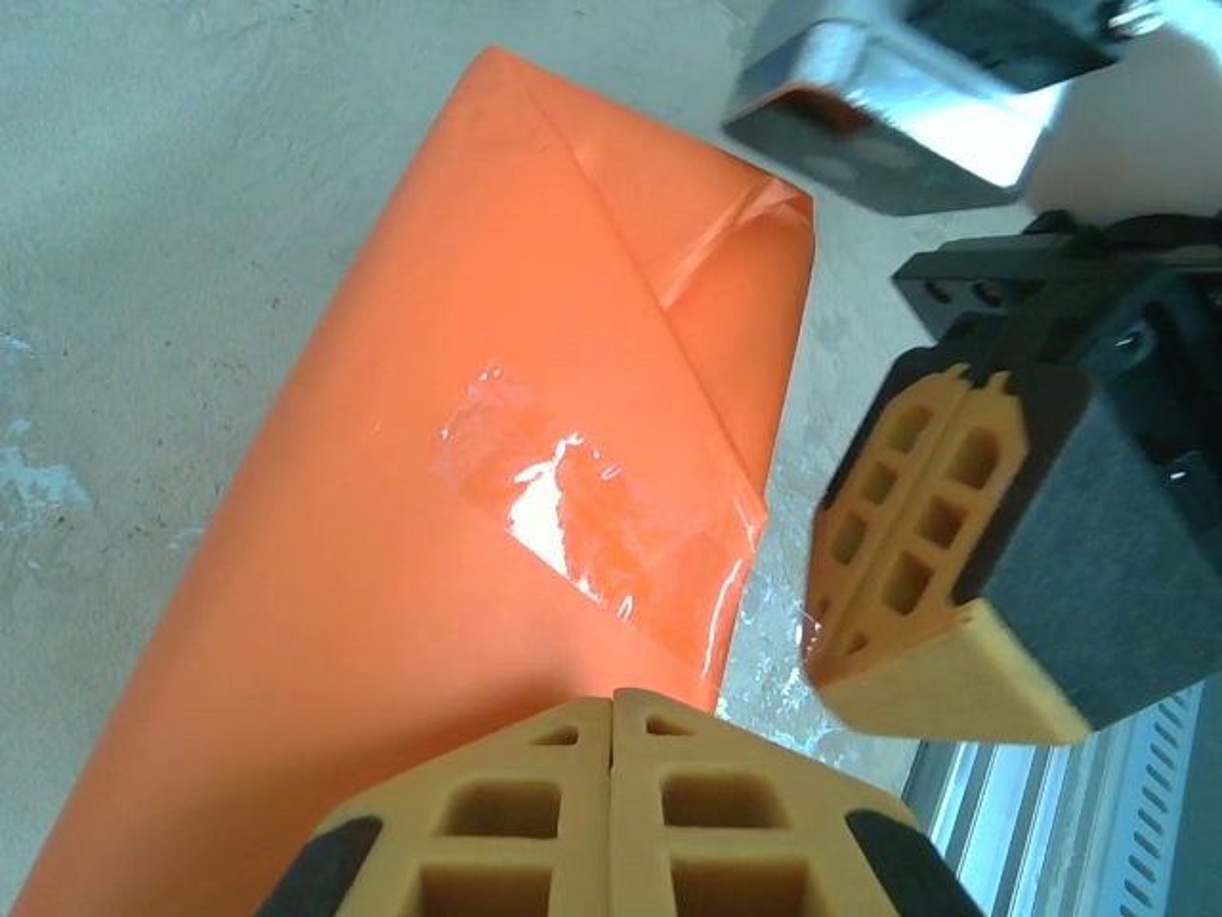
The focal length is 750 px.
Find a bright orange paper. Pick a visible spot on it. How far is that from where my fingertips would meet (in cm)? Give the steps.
Where the fingertips would meet: pixel (609, 725), depth: about 9.4 cm
Bright orange paper: pixel (363, 621), depth: about 8.5 cm
Forward = object depth - fingertip depth = 8.5 - 9.4 = -0.9 cm
Right of the fingertips: about -2.8 cm
Down from the fingertips: about -1.5 cm
Distance = sqrt(forward^2 + right^2 + down^2) = sqrt((-0.9)^2 + (-2.8)^2 + (-1.5)^2) = 3.3 cm
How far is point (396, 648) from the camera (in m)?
0.085
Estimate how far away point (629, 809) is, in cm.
6.4
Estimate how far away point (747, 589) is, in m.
0.290
